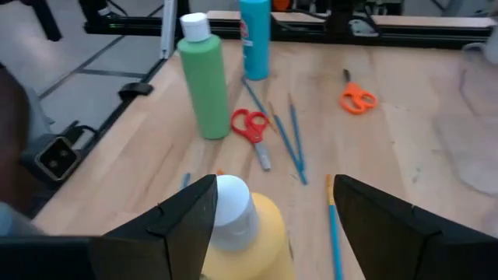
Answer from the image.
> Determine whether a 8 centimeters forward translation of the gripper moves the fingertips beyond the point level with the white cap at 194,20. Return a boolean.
False
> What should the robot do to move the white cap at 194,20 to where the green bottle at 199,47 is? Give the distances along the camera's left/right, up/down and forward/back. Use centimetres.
0.3 right; 2.4 down; 1.1 forward
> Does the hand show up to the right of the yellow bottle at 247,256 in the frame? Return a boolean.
True
